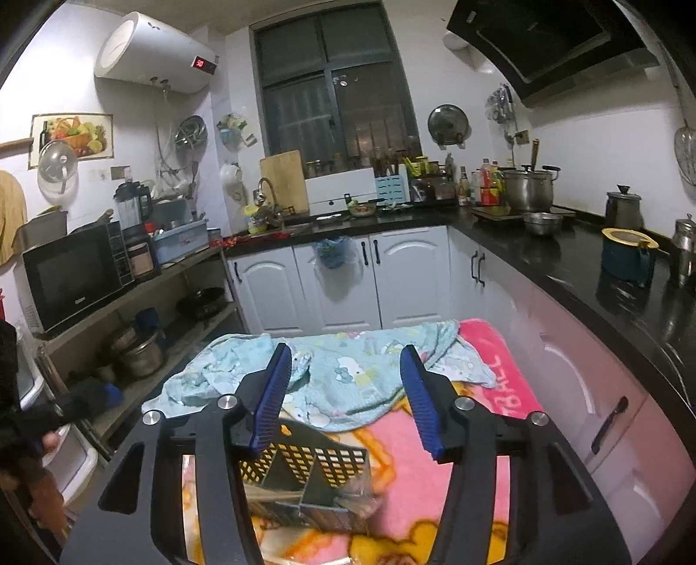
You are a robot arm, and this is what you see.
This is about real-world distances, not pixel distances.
I'd like to know the distance between the point at column 332, row 82 and the point at column 414, row 282.
I get 1.63 meters.
Distance from the point at column 363, row 341 to the point at column 240, row 403?
It's about 0.58 meters.
Depth of the point at column 240, row 403 from the viewer?
0.07 meters.
